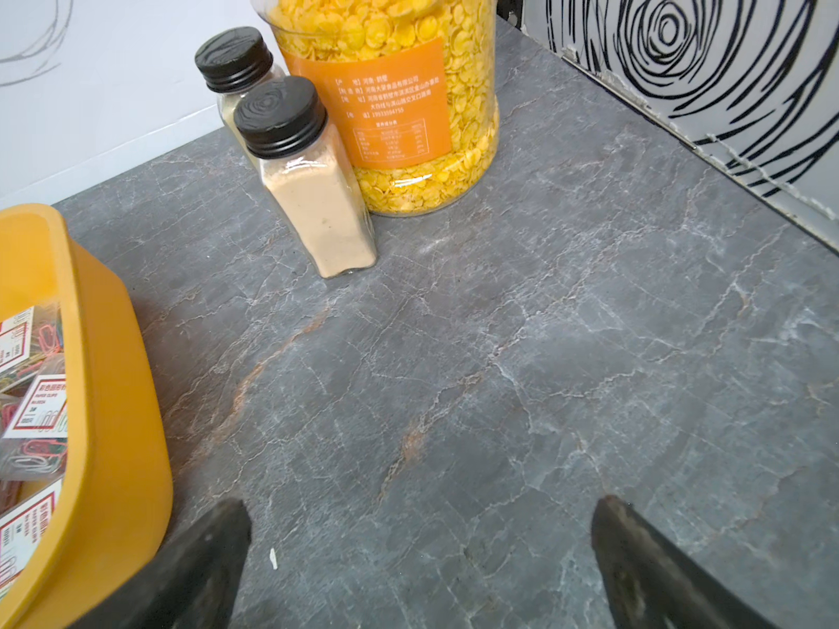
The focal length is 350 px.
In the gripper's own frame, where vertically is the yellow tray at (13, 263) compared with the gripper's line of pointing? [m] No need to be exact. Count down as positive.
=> -0.01
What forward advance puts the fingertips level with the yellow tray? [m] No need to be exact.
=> 0.16
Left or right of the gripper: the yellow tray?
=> left
